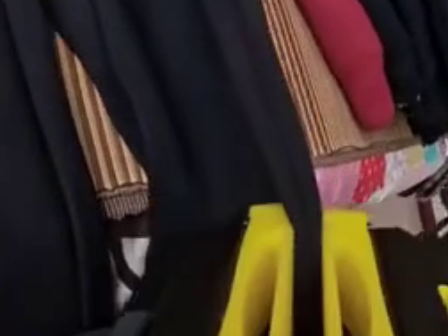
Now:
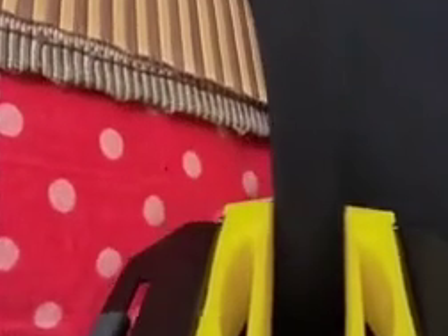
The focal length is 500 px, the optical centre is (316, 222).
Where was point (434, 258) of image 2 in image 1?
on the gripper
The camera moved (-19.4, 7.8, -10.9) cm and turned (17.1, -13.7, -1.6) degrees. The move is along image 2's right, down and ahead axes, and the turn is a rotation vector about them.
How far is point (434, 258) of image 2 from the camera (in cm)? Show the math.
In image 1: it moves with the camera, so can't triangulate
Depth ≈ 10.5 cm
